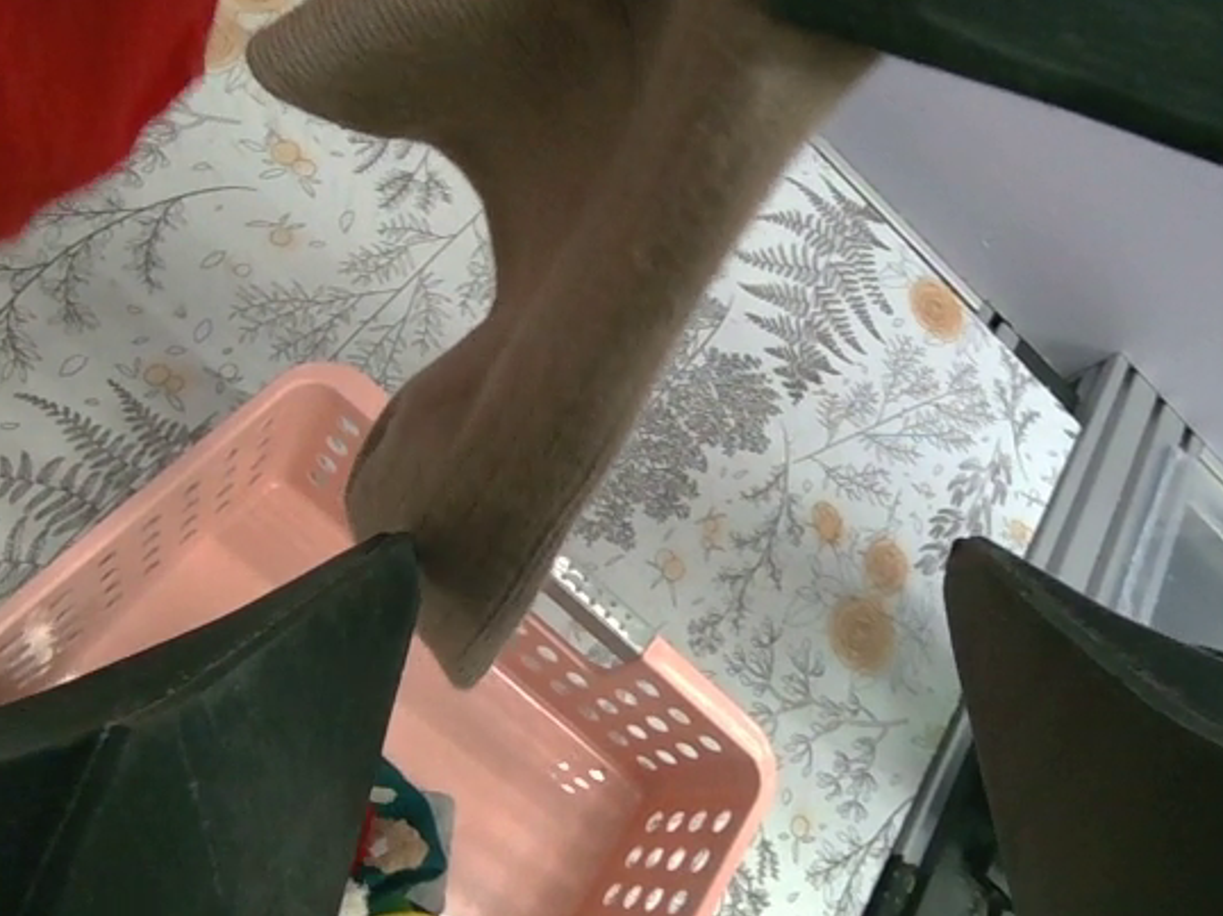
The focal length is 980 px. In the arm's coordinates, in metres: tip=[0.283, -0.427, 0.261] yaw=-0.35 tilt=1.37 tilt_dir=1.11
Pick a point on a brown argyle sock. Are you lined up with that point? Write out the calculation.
Brown argyle sock: at (548, 39)
Going straight down, the gripper lands at: (348, 764)
Error right in the picture: about -0.042 m (measured parallel to the ground, though from here the point appears right of the landing spot)
Error up in the picture: about 0.044 m
Picture right, in the arm's axes = (cos(yaw), sin(yaw)) = (cos(-0.35), sin(-0.35)) = (0.939, -0.343)
Picture up, in the arm's axes = (-sin(yaw), cos(yaw)) = (0.343, 0.939)
Move = error right * picture right + error up * picture up = -0.042 * (0.939, -0.343) + 0.044 * (0.343, 0.939) = (-0.024, 0.056) m
Target = tip + move = (0.283, -0.427) + (-0.024, 0.056) = (0.259, -0.371) m
Distance to move = sqrt((-0.024)^2 + 0.056^2) = 0.061 m
Lined up (within 0.02 m)? 0.061 >= 0.02, so no
